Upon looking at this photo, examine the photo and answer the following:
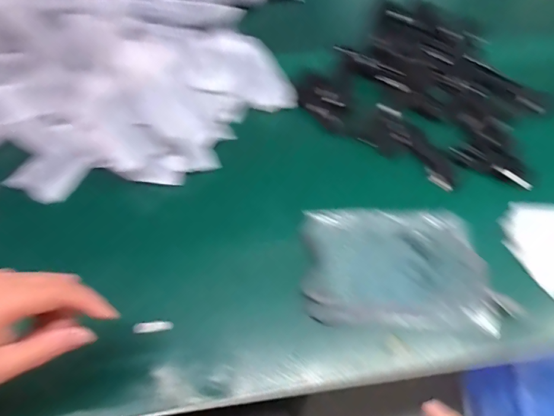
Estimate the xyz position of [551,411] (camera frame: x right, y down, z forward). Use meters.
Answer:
(0.860, 0.635, 1.155)

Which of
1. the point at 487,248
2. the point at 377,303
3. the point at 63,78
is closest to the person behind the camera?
the point at 377,303

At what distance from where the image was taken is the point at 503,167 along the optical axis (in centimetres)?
52.4

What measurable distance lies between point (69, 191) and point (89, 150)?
64 millimetres

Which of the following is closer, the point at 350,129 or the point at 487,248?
the point at 487,248

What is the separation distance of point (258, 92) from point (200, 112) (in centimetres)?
9.9

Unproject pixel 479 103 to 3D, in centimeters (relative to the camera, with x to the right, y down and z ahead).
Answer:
(31.8, -16.5, 58.1)

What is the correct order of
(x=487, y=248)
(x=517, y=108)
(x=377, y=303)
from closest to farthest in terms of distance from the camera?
(x=377, y=303) → (x=487, y=248) → (x=517, y=108)

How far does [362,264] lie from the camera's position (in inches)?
17.03

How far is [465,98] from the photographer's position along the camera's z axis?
0.580 meters

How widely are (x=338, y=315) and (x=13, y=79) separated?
56.1cm

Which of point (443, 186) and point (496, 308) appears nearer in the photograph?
point (496, 308)

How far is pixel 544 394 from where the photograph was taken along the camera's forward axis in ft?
3.813

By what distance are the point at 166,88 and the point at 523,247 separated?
51.1cm

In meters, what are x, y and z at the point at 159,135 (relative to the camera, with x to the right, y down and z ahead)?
(-0.158, -0.098, 0.496)

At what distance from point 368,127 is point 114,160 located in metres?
0.361

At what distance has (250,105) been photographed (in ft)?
1.830

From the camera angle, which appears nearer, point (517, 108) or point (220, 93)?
point (220, 93)

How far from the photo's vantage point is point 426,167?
1.737 ft

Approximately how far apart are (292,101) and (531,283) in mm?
408

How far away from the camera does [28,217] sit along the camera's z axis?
0.459 m

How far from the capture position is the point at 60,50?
556mm

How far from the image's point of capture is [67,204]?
1.588 feet
